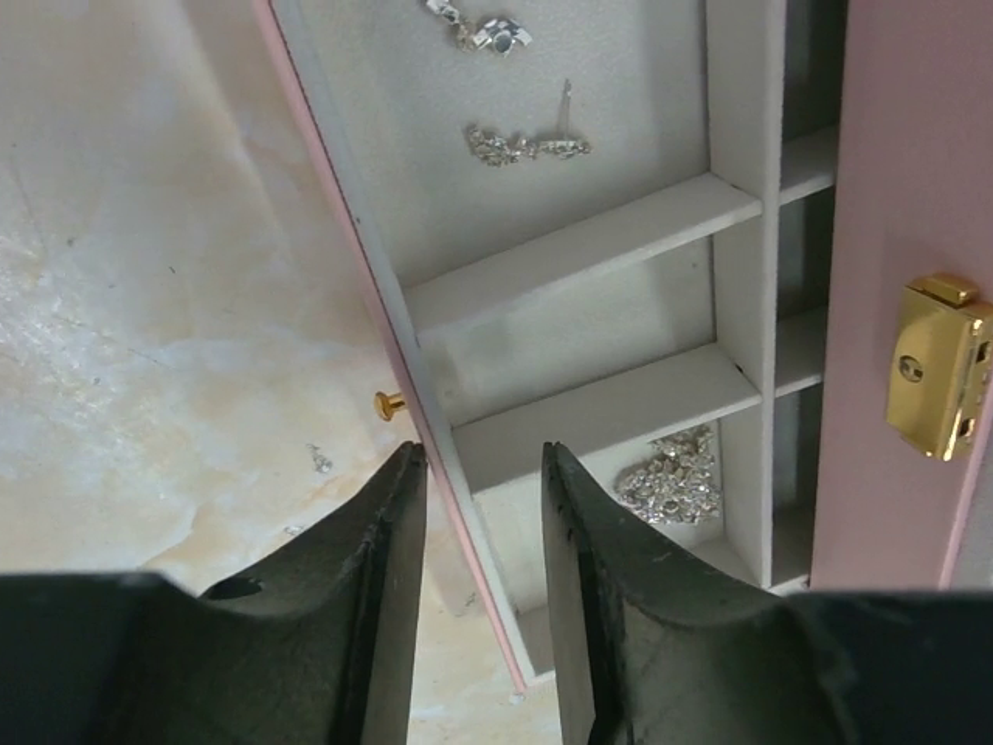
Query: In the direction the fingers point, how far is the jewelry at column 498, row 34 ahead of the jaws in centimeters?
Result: 5.3 cm
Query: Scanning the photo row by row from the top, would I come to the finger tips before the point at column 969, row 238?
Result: no
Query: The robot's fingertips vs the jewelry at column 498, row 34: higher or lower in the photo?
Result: lower
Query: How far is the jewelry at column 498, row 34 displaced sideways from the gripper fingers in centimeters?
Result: 0.3 cm to the right
